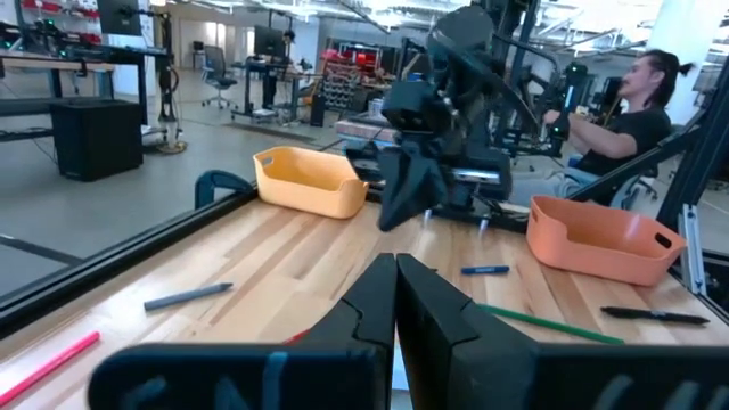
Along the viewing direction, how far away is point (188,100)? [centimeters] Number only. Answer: 464.1
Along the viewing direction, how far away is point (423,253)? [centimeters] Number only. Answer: 55.7
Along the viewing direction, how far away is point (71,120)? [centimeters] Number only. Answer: 275.6
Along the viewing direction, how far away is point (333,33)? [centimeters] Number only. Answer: 452.8
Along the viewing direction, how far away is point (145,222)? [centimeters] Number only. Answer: 237.9
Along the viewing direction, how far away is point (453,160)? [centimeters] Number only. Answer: 36.0
